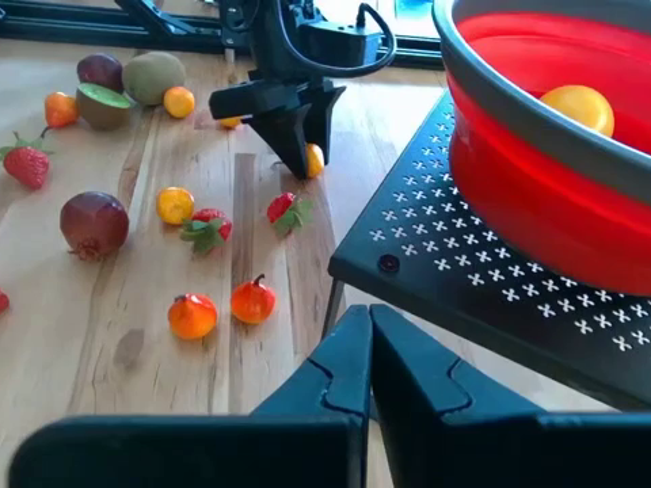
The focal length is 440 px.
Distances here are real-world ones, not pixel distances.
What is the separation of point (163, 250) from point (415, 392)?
0.323 metres

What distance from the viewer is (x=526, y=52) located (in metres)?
0.246

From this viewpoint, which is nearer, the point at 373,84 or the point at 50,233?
the point at 50,233

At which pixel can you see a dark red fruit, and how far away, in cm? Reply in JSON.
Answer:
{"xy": [94, 222], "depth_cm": 31.8}

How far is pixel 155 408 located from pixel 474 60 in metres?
0.256

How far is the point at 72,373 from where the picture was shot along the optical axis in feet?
0.913

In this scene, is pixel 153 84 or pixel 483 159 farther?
pixel 153 84

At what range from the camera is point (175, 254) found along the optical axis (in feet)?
1.161

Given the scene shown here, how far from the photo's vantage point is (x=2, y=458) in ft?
0.791

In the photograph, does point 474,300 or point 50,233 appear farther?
point 50,233

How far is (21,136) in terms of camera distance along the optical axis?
0.428 metres

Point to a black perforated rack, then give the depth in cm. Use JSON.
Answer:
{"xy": [460, 258], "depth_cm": 20.0}

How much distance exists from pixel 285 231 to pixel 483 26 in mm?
220

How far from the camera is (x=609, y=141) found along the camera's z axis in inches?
4.92

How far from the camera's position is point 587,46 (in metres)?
0.248

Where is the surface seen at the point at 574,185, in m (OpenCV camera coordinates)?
(0.083, -0.020, 0.144)

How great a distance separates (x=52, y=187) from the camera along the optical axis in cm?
38.6

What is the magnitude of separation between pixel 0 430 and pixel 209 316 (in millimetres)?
130

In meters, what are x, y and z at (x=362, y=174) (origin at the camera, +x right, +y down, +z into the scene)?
(0.039, -0.072, 0.456)
